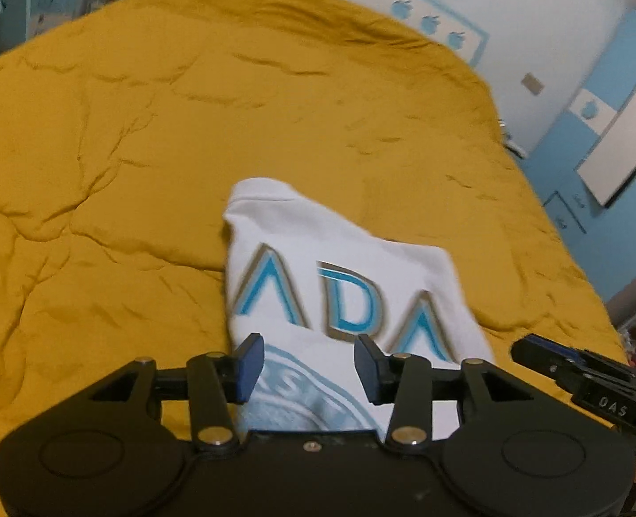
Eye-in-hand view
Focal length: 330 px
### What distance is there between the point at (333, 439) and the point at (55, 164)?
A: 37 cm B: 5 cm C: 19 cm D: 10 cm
A

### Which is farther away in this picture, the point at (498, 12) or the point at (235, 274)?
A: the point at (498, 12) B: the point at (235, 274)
A

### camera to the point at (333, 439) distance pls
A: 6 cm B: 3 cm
A

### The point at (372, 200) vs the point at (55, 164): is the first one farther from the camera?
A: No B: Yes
B

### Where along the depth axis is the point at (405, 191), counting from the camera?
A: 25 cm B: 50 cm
B

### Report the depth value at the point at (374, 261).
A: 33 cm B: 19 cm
A

